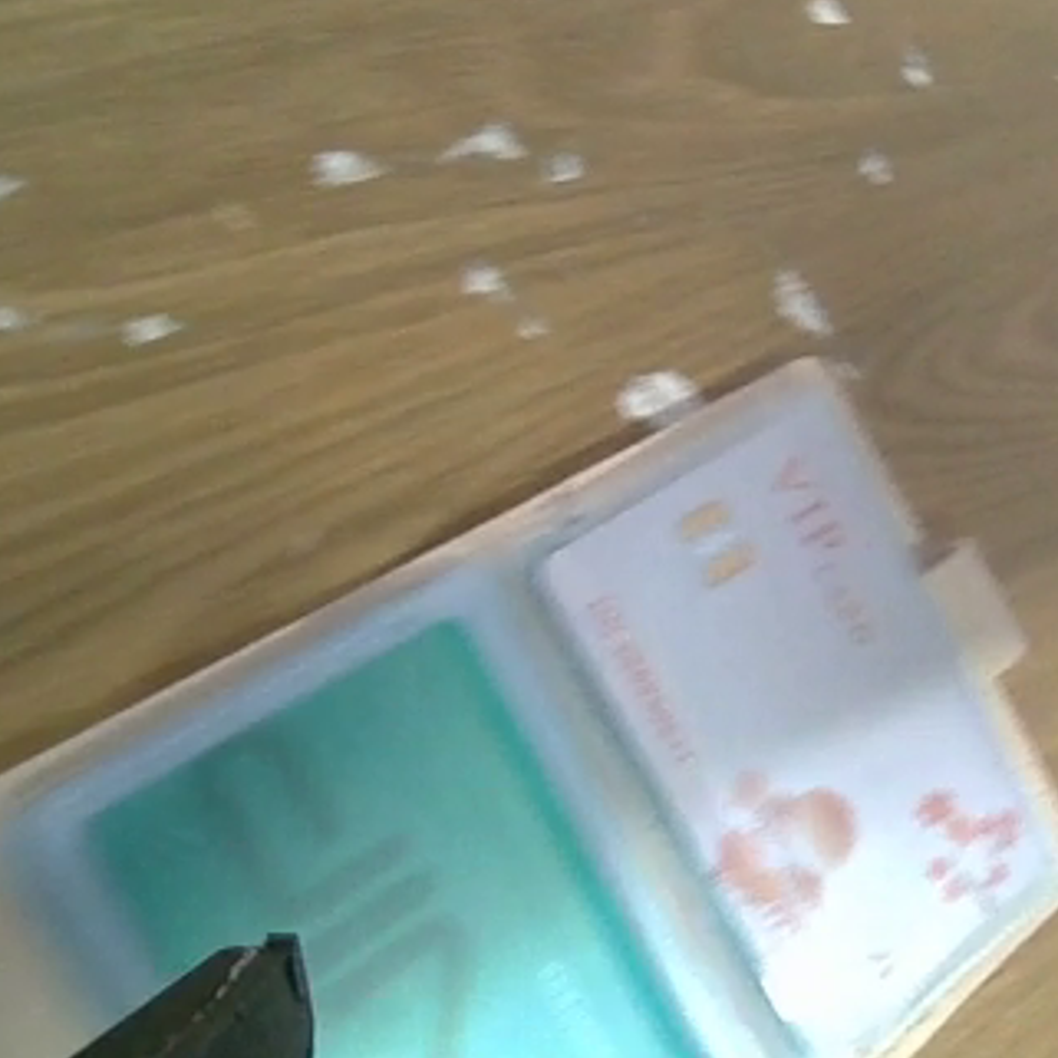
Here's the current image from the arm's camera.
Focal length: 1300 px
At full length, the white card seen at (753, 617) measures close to 9 cm.
